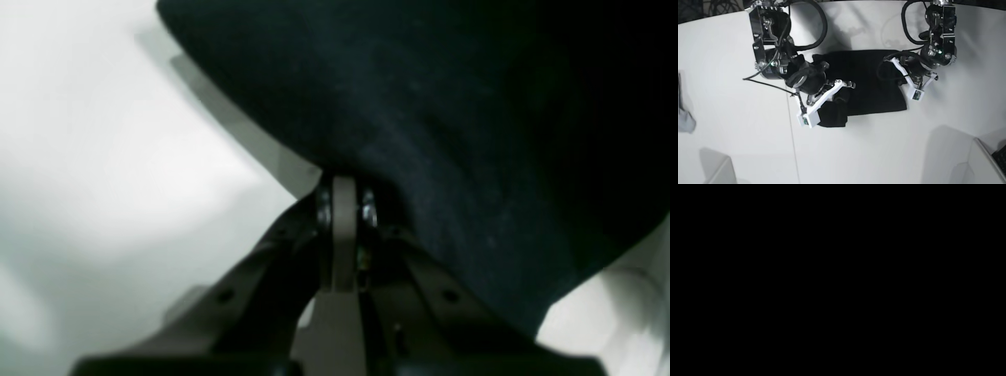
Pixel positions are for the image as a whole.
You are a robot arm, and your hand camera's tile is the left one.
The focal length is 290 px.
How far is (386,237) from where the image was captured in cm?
8.8

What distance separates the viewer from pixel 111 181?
0.368 feet

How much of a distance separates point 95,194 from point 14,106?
0.136ft

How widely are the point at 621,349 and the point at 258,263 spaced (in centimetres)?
20.7

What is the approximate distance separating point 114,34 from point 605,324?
0.278 m

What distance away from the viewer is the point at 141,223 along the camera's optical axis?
0.115m

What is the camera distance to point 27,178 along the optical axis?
4.10 inches

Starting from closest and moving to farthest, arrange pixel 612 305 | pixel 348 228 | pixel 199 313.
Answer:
pixel 199 313 < pixel 348 228 < pixel 612 305

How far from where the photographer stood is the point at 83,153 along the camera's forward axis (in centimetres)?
10.9

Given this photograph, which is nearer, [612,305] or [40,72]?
[40,72]

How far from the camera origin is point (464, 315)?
5.7cm

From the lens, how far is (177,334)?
52 millimetres

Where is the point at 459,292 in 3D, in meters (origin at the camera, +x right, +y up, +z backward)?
(0.027, -0.023, -0.064)

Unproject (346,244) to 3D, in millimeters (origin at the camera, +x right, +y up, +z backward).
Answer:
(2, -18, -96)

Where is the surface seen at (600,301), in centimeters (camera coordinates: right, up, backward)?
(14.5, -6.2, -15.6)

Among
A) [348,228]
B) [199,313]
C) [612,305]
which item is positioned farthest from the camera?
[612,305]

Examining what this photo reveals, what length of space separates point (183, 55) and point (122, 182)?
0.058 meters

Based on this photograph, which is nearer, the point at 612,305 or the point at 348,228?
the point at 348,228

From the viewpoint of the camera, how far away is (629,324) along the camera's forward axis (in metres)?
0.155

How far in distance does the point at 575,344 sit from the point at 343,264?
0.152 m

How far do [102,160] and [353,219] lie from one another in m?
0.102

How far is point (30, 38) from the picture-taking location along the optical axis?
10.3 cm

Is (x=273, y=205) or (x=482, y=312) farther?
(x=273, y=205)
